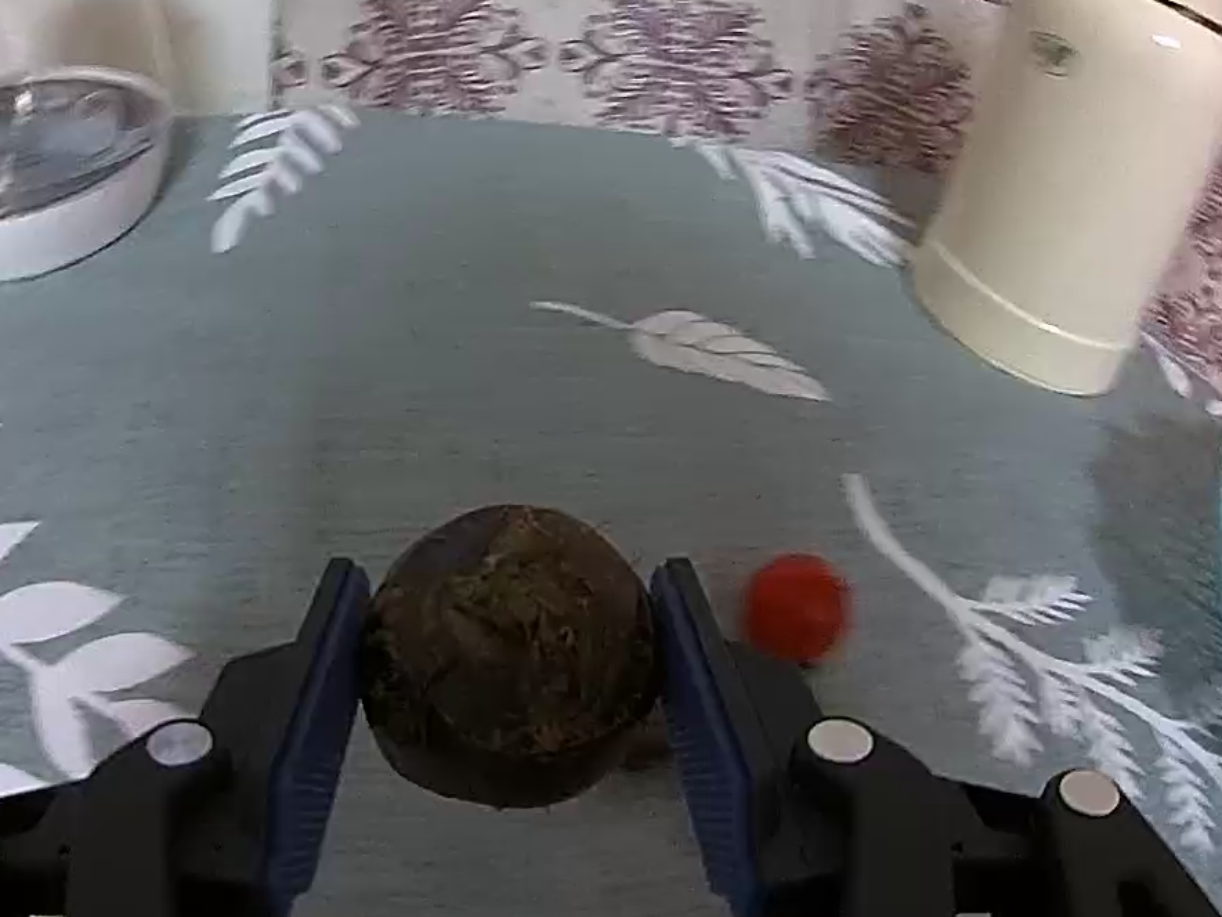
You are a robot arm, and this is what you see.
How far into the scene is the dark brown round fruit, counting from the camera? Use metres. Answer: I'd estimate 0.101 m.
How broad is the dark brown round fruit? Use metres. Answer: Best guess: 0.038 m.
